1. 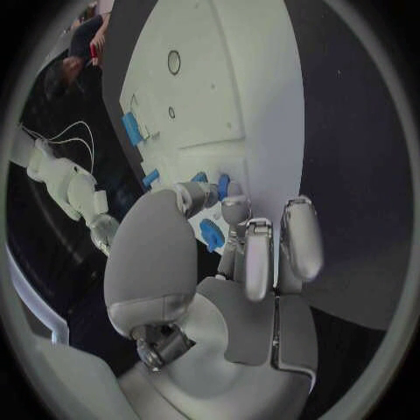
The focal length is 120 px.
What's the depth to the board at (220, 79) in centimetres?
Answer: 7.3 centimetres.
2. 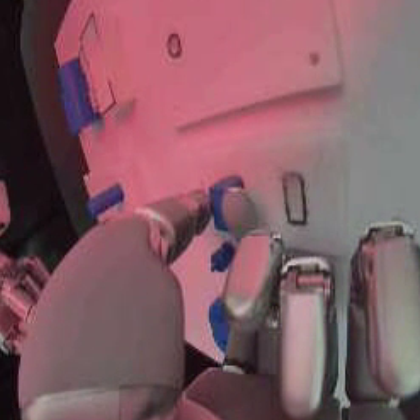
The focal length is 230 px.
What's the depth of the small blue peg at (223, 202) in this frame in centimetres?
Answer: 12.1 centimetres.
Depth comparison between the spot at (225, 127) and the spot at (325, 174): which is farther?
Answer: The spot at (225, 127).
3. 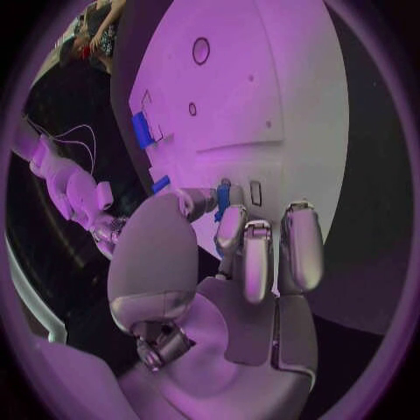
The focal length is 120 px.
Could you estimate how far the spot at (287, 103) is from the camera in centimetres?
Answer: 6.2 centimetres.
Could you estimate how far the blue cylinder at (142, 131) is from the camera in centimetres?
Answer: 19.0 centimetres.
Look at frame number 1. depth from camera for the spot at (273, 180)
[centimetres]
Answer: 10.1 centimetres.
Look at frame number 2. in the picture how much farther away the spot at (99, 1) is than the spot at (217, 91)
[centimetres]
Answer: 4.6 centimetres.
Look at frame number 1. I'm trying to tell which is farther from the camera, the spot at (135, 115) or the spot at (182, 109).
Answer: The spot at (135, 115).
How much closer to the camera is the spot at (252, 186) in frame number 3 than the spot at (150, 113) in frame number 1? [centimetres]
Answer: 3.9 centimetres.
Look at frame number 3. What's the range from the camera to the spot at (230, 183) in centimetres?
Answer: 13.2 centimetres.
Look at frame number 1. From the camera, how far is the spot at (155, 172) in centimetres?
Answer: 23.9 centimetres.
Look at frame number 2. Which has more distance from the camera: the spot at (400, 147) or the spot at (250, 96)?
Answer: The spot at (250, 96).
